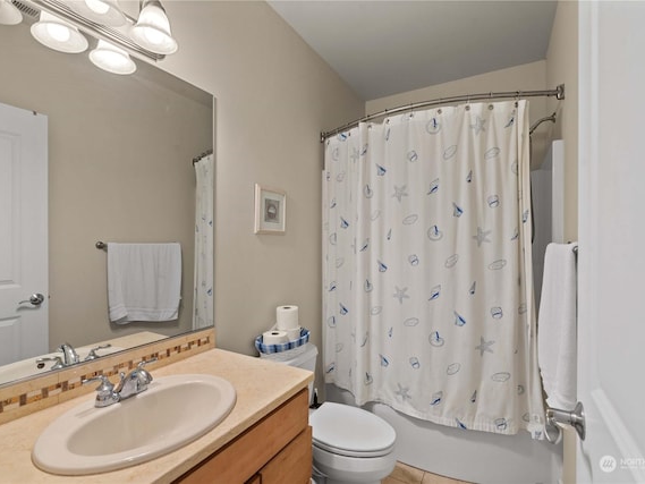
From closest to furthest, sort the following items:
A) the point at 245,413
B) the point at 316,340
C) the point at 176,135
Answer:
the point at 245,413, the point at 176,135, the point at 316,340

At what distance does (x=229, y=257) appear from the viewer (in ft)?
5.03

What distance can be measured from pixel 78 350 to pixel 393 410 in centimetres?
168

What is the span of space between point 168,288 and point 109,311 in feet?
0.77

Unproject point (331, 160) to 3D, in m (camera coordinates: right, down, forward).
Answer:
(0.06, -0.57, 2.19)

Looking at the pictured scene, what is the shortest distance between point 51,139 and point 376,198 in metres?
1.55

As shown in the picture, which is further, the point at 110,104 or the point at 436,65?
the point at 436,65

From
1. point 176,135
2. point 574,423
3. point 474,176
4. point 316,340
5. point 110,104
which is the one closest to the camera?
point 574,423

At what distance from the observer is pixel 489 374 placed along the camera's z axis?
166 cm

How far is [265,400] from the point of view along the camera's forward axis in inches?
36.8

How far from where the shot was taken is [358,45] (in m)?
2.12

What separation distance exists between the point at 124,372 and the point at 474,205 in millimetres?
1762

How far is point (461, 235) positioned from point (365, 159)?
76cm

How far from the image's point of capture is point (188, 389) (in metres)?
1.03

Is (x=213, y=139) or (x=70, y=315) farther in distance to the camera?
(x=213, y=139)

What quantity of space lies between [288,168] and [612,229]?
166 cm

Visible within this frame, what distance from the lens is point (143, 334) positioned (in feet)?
3.82

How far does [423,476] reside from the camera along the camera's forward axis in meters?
1.80

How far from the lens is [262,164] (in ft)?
5.68

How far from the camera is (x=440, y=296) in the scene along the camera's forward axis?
1760 mm

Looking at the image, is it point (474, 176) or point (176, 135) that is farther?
point (474, 176)

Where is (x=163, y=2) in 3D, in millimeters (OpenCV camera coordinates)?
(-631, -951, 1237)

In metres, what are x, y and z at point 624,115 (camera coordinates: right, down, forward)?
(0.44, -0.19, 0.46)
